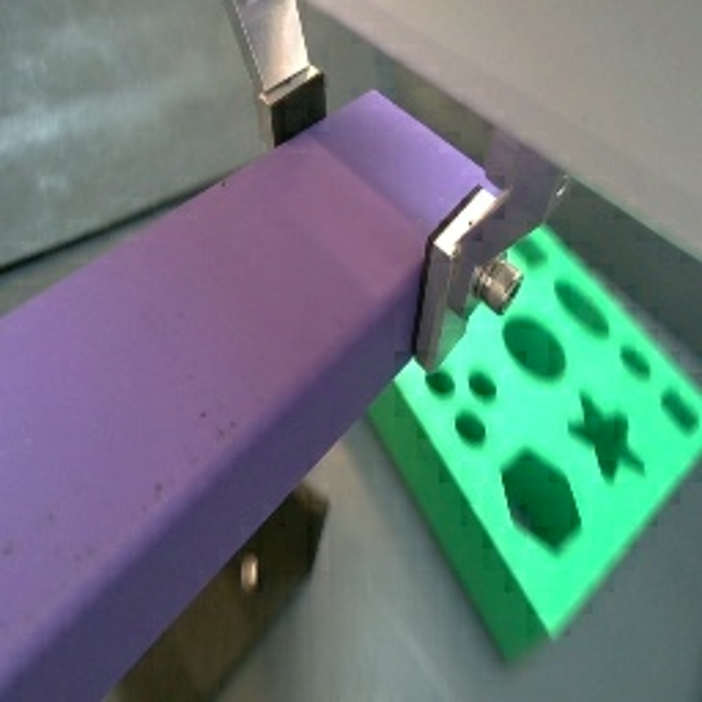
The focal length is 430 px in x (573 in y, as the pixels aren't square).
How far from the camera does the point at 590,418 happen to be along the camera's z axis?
0.317 meters

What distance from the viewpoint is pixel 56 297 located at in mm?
106

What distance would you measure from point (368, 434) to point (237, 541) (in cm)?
22.3

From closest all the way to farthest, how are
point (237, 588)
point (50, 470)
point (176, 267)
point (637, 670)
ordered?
1. point (50, 470)
2. point (176, 267)
3. point (237, 588)
4. point (637, 670)

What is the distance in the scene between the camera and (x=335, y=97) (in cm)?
52.9

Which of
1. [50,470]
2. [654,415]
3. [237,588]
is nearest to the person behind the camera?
[50,470]

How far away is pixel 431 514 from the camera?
28.9 cm

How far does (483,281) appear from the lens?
11.3cm

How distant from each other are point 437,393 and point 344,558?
4.29 inches

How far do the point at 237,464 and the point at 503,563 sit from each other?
201 mm

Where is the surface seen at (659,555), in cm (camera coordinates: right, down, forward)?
(23.7, 11.5, 31.8)

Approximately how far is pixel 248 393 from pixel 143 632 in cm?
4.5

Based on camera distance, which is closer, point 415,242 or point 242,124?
point 415,242

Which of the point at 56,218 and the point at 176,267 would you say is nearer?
the point at 176,267

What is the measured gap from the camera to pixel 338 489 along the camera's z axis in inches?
11.72

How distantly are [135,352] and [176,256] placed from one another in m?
0.025

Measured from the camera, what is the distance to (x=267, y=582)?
0.827 ft

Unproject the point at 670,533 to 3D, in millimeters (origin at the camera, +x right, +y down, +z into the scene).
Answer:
(254, 106, 329)

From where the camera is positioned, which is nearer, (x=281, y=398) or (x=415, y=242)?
(x=281, y=398)

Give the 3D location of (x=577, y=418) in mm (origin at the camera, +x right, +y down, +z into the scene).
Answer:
(167, 36, 303)

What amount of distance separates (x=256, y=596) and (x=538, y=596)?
0.519 feet

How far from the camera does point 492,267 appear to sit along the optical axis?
0.374 feet

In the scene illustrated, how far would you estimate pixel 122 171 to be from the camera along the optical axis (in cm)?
37.9
